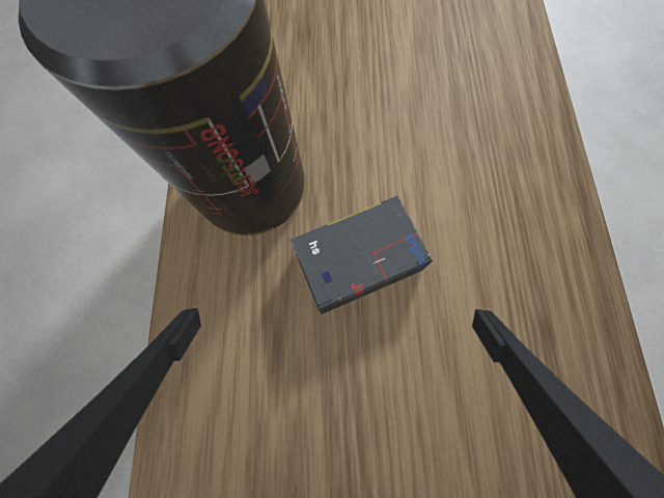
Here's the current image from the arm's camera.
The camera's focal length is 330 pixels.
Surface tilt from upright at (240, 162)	0°
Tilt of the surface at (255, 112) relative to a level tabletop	90°
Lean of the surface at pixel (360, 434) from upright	90°
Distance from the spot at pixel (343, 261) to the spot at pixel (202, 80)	0.100 meters
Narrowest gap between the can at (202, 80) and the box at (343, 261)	0.018 meters
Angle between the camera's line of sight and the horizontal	73°
